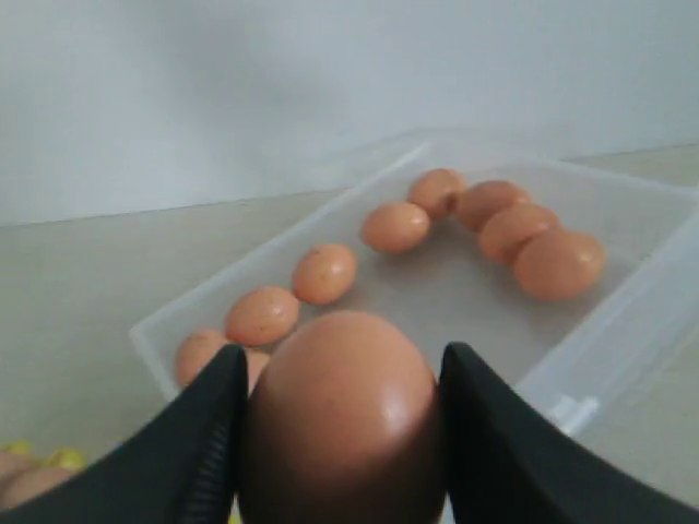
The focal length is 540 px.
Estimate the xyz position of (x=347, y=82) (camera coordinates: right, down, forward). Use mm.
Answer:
(0, -154, 527)

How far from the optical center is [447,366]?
11.0 centimetres

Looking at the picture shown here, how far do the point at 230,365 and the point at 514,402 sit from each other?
0.053 meters

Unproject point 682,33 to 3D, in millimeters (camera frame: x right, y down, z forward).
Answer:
(274, -170, 446)

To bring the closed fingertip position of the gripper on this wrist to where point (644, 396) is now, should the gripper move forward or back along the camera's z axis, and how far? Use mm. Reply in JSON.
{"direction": "forward", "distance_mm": 184}

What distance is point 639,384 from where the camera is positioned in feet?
1.023

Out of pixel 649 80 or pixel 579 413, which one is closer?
pixel 579 413

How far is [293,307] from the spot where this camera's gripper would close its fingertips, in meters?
0.281

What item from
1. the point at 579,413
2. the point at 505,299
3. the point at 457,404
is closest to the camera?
the point at 457,404

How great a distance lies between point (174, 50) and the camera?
21.35 inches

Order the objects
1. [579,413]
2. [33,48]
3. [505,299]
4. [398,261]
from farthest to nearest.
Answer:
[33,48] → [398,261] → [505,299] → [579,413]

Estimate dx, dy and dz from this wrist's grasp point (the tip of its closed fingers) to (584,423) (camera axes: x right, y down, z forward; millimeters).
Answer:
(132, 70, 181)

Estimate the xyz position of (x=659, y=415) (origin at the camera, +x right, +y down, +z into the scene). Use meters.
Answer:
(0.167, 0.094, 0.292)

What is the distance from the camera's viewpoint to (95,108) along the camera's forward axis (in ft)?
1.988

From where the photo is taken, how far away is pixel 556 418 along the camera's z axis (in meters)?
0.307

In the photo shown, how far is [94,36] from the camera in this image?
21.66 inches

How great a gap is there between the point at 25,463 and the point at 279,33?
15.68 inches

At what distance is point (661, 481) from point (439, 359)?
0.140 m

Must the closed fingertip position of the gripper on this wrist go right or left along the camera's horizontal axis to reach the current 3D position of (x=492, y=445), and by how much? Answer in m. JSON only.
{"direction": "right", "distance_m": 0.023}

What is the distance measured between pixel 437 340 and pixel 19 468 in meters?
0.265

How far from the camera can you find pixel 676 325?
0.337 m

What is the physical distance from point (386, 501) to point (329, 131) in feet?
1.638

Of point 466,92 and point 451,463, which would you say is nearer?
point 451,463

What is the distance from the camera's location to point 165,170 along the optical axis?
644 mm

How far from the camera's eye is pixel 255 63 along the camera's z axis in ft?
1.752

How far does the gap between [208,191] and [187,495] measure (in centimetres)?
59.7

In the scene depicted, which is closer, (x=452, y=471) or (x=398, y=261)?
(x=452, y=471)
